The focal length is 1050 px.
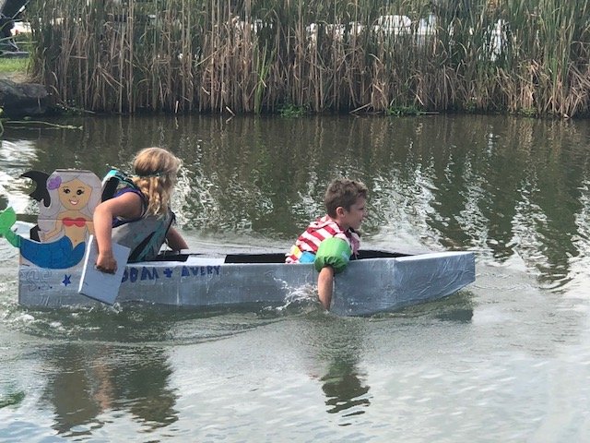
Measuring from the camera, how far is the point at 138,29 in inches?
611

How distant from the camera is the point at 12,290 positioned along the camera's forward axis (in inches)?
267

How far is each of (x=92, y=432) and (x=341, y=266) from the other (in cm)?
216

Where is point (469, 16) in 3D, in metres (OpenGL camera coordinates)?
(2.78, 3.26, -16.70)

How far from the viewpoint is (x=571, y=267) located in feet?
25.2

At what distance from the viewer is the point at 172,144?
13.1 m

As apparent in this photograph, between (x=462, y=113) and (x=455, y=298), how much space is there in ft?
34.1

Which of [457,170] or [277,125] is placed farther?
[277,125]

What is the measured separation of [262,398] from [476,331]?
5.46 feet

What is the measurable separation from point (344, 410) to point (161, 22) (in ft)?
37.5

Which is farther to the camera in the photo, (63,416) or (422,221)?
(422,221)

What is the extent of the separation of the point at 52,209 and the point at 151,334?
100 cm

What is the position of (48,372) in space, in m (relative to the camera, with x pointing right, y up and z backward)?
(-1.27, -0.77, -5.39)

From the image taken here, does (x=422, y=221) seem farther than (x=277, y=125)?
No

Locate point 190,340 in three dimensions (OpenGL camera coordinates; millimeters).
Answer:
(-592, -671, -5945)

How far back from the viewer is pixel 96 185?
20.6ft

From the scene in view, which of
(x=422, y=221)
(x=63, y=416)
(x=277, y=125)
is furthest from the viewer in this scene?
(x=277, y=125)

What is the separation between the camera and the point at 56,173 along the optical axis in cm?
622

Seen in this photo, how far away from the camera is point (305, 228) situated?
8820 millimetres

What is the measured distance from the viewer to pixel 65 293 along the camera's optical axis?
6.33 m

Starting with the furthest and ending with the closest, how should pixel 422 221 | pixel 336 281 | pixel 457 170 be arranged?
pixel 457 170 > pixel 422 221 > pixel 336 281

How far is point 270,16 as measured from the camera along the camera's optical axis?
52.1ft

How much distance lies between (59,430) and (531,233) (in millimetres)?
5166
